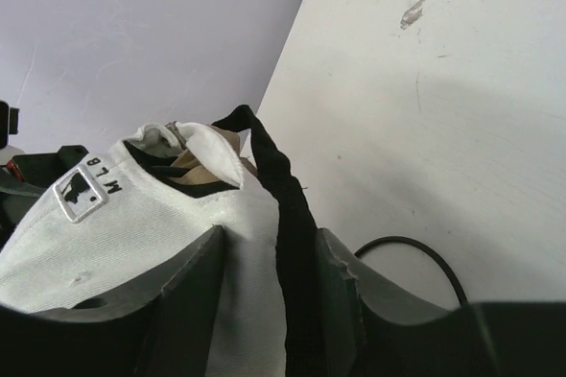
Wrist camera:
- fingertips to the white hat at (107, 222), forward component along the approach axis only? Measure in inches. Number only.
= 0.5
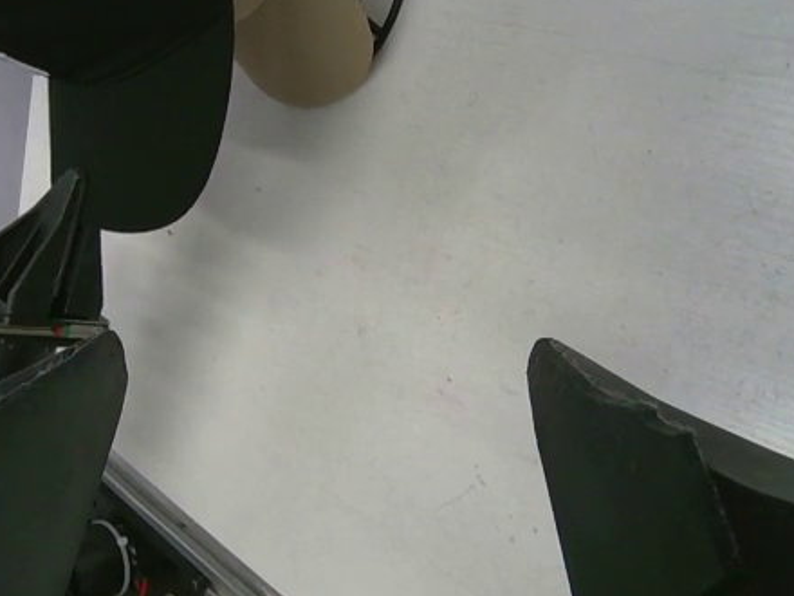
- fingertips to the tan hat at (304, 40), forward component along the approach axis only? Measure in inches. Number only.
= 9.9
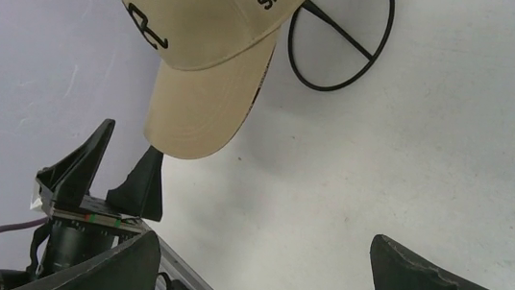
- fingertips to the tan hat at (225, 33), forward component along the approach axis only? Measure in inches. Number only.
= 7.1
